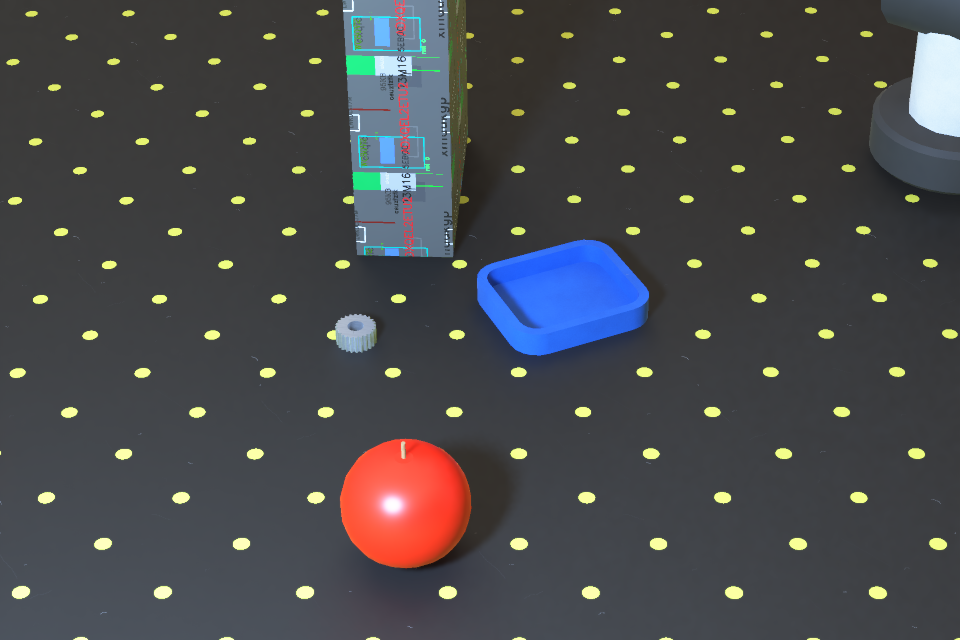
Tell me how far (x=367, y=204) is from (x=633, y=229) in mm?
187

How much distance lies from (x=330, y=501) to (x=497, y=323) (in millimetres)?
194

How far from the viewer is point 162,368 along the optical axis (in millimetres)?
1322

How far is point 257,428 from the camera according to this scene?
127.3cm

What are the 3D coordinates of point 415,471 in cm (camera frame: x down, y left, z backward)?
(8.2, 3.5, -113.9)

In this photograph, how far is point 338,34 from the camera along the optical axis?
166.7 centimetres

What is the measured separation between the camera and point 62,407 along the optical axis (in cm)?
129.2

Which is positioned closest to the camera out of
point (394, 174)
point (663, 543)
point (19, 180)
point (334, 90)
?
point (663, 543)

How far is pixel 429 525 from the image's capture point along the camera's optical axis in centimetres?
113.4

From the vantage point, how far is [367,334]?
1329mm

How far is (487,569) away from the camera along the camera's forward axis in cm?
117.1

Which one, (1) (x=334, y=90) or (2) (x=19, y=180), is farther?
(1) (x=334, y=90)

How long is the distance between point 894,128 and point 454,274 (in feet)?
1.099

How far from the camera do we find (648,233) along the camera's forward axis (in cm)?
143.7

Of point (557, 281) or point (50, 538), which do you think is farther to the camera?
point (557, 281)

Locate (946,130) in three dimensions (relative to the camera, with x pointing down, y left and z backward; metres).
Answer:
(-0.133, -0.327, -1.467)

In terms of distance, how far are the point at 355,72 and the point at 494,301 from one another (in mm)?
171
